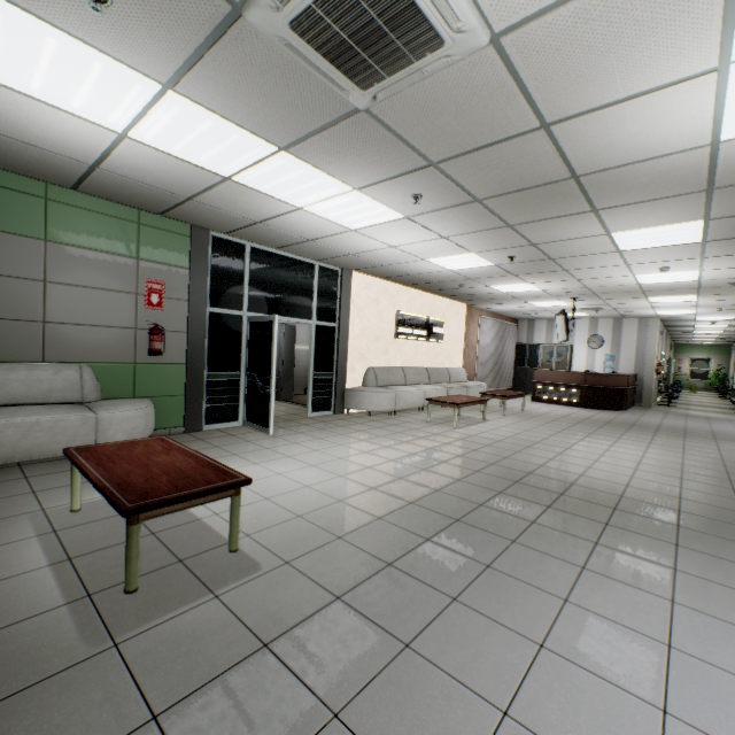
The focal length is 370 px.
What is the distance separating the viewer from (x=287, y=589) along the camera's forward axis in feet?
7.35

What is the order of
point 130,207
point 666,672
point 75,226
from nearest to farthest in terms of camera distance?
1. point 666,672
2. point 75,226
3. point 130,207

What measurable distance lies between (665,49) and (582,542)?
11.1 ft

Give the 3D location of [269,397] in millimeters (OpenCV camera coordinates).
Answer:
(-1631, 506, 6105)

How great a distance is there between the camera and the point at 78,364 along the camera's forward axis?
15.4 ft

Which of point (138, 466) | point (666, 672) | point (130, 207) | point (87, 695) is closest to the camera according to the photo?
point (87, 695)

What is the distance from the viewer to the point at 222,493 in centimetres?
251

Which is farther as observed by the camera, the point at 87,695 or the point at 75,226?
the point at 75,226

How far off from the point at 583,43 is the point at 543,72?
26 centimetres

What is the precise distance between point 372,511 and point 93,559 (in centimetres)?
210

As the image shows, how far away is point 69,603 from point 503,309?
1374 cm

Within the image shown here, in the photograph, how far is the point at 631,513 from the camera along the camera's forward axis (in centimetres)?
368

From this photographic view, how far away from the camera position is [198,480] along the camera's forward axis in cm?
251

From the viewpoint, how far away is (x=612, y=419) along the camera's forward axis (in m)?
9.95

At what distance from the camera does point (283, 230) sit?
18.9ft

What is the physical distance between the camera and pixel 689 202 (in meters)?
4.01

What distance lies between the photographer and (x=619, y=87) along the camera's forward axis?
2406mm

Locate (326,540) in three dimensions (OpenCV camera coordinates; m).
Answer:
(-0.32, 1.34, 2.84)

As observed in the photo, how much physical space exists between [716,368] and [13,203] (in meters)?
35.4

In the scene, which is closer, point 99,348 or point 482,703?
point 482,703

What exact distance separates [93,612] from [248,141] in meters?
3.62

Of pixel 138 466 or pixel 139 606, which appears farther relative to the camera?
pixel 138 466

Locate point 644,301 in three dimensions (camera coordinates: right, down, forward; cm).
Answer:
(771, -183, 1021)
